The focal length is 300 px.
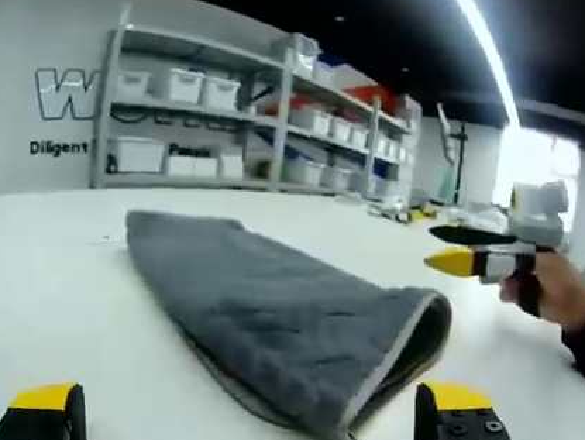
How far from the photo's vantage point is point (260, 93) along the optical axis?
9.628 feet

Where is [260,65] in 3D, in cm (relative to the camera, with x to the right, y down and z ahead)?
(-23.9, -138.3, 241.0)

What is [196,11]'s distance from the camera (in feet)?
7.685

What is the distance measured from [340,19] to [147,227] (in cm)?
354.1

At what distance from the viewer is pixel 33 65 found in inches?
58.08

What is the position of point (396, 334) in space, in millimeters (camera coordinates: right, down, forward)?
(69, 71, 174)

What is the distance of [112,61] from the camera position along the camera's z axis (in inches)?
60.03

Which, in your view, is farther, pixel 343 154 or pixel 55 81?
pixel 343 154

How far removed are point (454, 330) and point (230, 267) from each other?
24.6cm

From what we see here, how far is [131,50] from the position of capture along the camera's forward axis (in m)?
1.933

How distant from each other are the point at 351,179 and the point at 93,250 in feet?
12.011

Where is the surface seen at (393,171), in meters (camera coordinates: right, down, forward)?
(1.606, -0.787, 4.505)

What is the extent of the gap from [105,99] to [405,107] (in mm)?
4354

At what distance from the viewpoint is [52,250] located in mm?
290

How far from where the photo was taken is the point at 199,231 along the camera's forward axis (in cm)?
37.0

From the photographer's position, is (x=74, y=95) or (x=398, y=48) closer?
(x=74, y=95)

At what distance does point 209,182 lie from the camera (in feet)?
8.010

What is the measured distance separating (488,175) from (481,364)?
5.787 m

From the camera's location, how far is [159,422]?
0.111 m

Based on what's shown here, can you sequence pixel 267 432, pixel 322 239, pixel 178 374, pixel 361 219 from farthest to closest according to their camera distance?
pixel 361 219 > pixel 322 239 > pixel 178 374 > pixel 267 432

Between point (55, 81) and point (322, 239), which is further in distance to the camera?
point (55, 81)

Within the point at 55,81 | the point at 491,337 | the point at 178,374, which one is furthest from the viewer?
the point at 55,81

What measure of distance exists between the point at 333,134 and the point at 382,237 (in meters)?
2.601
